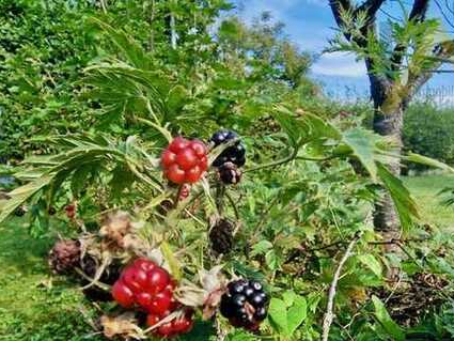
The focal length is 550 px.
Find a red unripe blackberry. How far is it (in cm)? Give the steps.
Pixel: (144, 288)
Edge pixels: (119, 279), (172, 297)
Span in pixels = sqrt((172 - 119)^2 + (297 - 279)^2) = 56 px
Actual span: about 2.3 cm
Depth = focal length * actual span / span in pixels = 550 * 2.3 / 56 = 22.6 cm
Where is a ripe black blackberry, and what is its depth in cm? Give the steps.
Pixel: (245, 304)
Edge pixels: (239, 279), (249, 329)
Span in pixels = sqrt((249 - 239)^2 + (329 - 279)^2) = 51 px
Actual span: about 2.4 cm
Depth = focal length * actual span / span in pixels = 550 * 2.4 / 51 = 25.9 cm
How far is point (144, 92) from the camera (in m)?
0.311
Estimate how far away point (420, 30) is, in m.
0.338
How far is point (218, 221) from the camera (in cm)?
29.0
